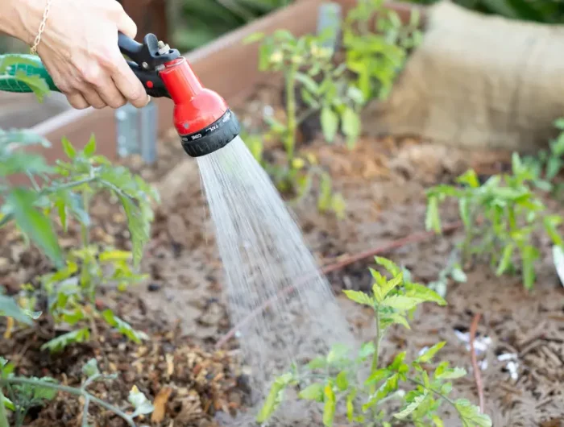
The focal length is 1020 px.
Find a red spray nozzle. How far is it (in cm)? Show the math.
Position in the image: (185, 94)
Opposite edges: (121, 33), (224, 146)
Size in pixels = √((224 - 121)² + (146 - 33)²) = 153 px
Physical size ≈ 14.8 cm
Depth = focal length · physical size / size in pixels = 1020 · 14.8 / 153 = 98.7 cm
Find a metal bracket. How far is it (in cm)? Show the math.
Position in the image: (137, 131)
Opposite edges: (134, 106), (146, 163)
Size in pixels = √((146 - 134)² + (163 - 106)²) = 58 px
Physical size ≈ 8.6 cm
Depth = focal length · physical size / size in pixels = 1020 · 8.6 / 58 = 151.2 cm
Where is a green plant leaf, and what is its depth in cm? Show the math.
Position in the image: (35, 223)
Opposite edges: (12, 189), (62, 266)
Size in pixels = √((62 - 12)² + (266 - 189)²) = 92 px
Physical size ≈ 6.8 cm
Depth = focal length · physical size / size in pixels = 1020 · 6.8 / 92 = 75.4 cm
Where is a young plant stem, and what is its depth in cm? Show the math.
Position in the image: (291, 113)
Opposite edges: (289, 165), (292, 64)
Size in pixels = √((292 - 289)² + (165 - 64)²) = 101 px
Physical size ≈ 14.6 cm
Depth = focal length · physical size / size in pixels = 1020 · 14.6 / 101 = 147.4 cm
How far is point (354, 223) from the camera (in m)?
1.468
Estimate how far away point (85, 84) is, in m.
0.997
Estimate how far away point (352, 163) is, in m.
1.624
